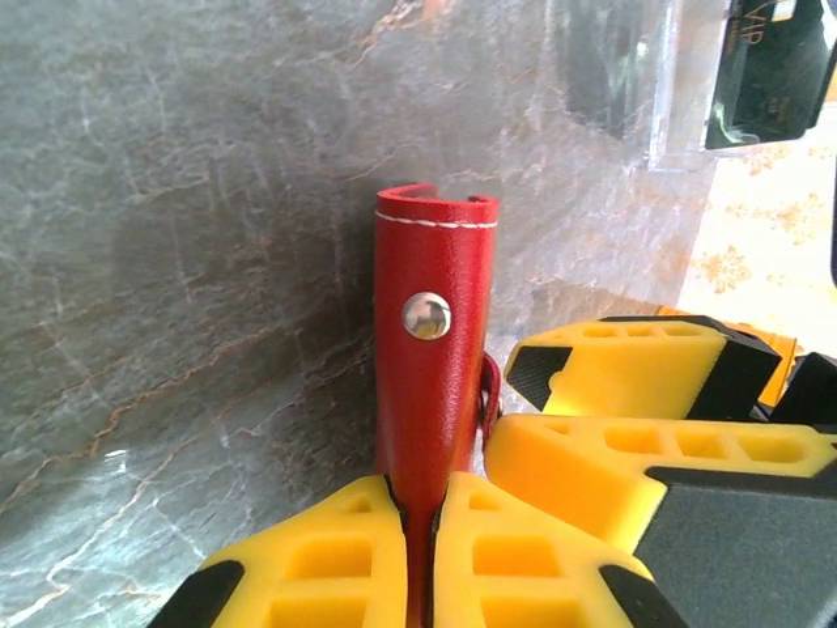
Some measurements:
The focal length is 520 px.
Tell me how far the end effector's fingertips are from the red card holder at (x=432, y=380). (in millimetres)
32 millimetres
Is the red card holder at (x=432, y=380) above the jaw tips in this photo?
yes
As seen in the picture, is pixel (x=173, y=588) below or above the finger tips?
below
